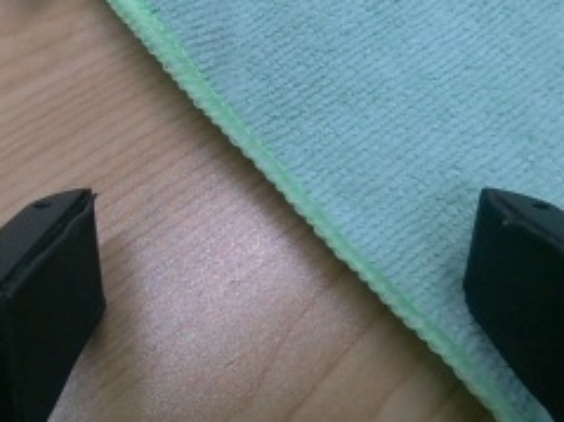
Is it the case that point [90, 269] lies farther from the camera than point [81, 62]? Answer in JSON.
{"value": false}

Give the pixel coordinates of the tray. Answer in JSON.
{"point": null}

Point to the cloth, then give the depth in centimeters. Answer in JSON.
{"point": [482, 97], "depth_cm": 11.2}

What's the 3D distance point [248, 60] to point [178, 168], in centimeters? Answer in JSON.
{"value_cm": 2.8}

